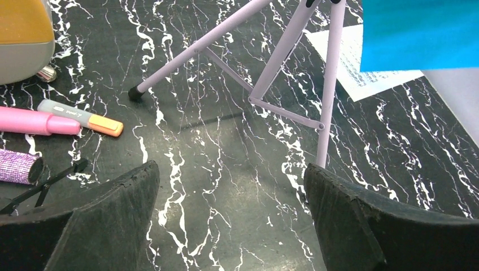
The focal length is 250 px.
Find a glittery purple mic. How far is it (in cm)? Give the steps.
Pixel: (20, 166)
Edges: (18, 183), (22, 153)
Size in pixels = sqrt((22 - 18)**2 + (183 - 153)**2) = 30 px
True size ~ 3.8 cm
Distance from the camera = focal length * true size / size in pixels = 250 * 3.8 / 30 = 31.7 cm
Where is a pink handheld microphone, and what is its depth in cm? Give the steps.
Pixel: (36, 121)
Edges: (38, 134), (41, 112)
Size in pixels = sqrt((41 - 38)**2 + (134 - 112)**2) = 22 px
True size ~ 3.1 cm
Distance from the camera = focal length * true size / size in pixels = 250 * 3.1 / 22 = 35.2 cm
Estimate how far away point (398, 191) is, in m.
0.470
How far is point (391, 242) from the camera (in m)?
0.067
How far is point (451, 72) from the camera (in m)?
0.654
